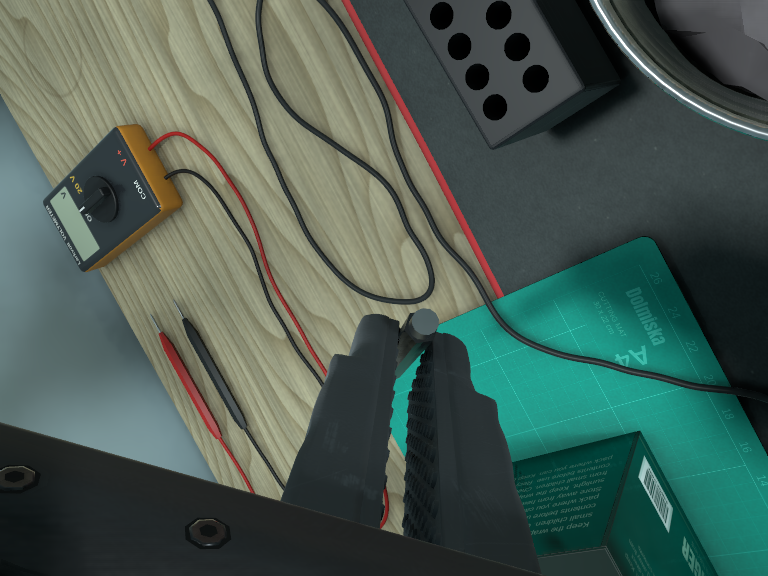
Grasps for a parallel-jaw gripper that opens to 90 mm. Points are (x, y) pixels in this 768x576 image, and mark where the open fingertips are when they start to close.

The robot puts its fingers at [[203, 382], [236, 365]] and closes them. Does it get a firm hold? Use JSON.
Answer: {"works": true}

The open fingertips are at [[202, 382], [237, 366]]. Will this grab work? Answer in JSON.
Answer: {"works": true}

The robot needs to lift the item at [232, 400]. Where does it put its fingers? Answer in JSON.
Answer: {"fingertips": [[202, 380], [239, 372]]}

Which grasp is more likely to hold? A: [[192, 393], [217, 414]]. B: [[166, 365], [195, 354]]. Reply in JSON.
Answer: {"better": "B", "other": "finger_hits_object"}

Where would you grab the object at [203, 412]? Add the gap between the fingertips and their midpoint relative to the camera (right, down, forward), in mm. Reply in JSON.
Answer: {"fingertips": [[177, 389], [208, 373]], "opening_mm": 48, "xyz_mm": [-163, 80, 526]}

